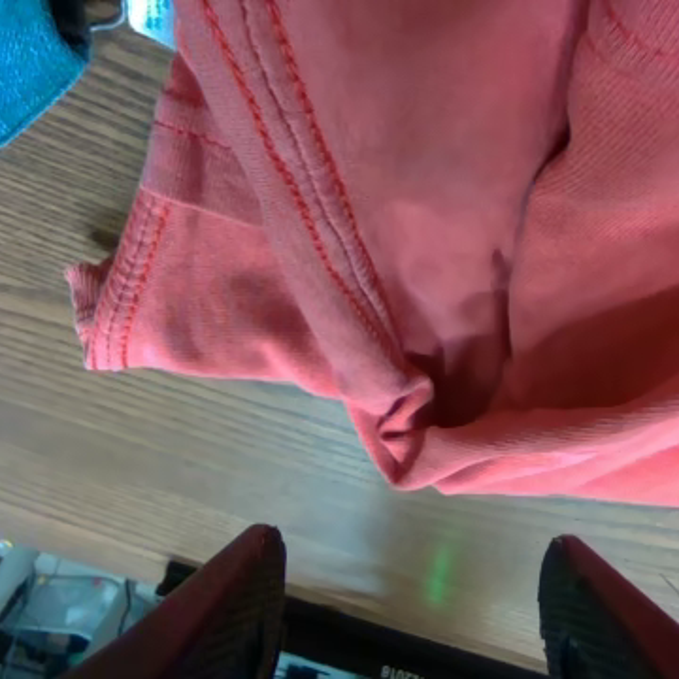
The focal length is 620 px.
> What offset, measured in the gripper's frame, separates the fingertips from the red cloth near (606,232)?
0.035 m right, 0.041 m up and 0.038 m forward.
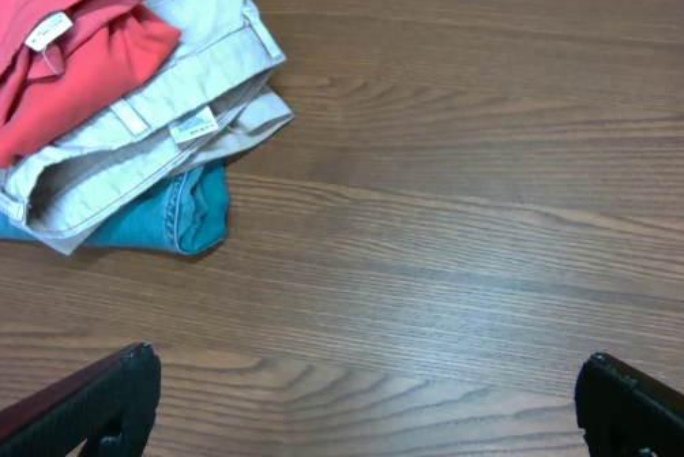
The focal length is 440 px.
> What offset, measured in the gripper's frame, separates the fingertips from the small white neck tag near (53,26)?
0.213 m left, 0.055 m up and 0.246 m forward.
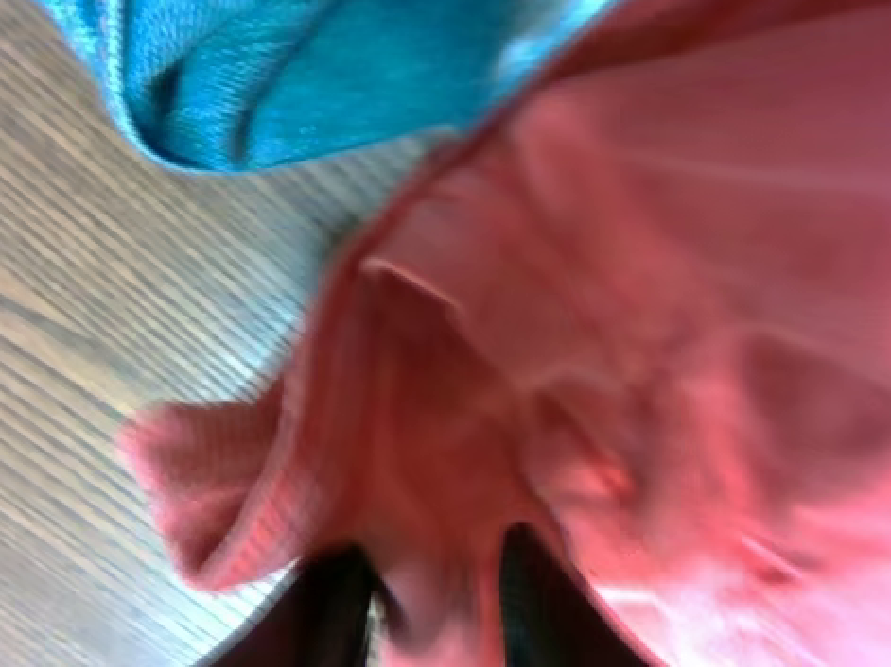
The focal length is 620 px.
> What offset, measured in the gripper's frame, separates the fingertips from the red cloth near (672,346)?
0.038 m right, 0.026 m up and 0.017 m forward.
